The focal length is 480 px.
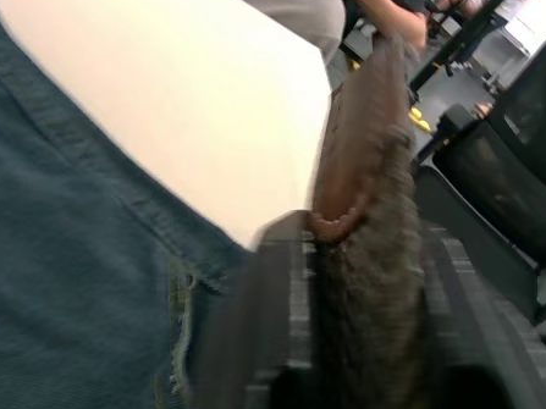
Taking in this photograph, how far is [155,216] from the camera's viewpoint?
22.0 centimetres

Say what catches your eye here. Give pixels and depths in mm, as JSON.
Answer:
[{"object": "braided belt", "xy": [369, 272], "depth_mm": 64}]

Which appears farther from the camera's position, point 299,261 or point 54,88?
point 54,88

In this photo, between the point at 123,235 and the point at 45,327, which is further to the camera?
the point at 123,235

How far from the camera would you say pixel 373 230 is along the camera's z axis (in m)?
0.066

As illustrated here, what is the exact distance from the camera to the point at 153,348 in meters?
0.172

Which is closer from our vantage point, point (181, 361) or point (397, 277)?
point (397, 277)

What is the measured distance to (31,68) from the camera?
0.229 m

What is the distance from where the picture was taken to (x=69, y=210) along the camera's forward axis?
0.196 metres

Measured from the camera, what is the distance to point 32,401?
14.3cm

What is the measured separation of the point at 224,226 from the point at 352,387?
0.619 ft

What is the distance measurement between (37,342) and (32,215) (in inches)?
2.03

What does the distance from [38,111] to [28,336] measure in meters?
0.107

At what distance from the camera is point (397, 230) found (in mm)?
64

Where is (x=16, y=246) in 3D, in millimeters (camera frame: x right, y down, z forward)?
(-89, 14, 174)

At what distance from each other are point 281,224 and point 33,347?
11.2 centimetres

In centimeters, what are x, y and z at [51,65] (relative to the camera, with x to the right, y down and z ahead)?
(-11.3, -7.1, 25.4)

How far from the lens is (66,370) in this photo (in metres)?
0.154
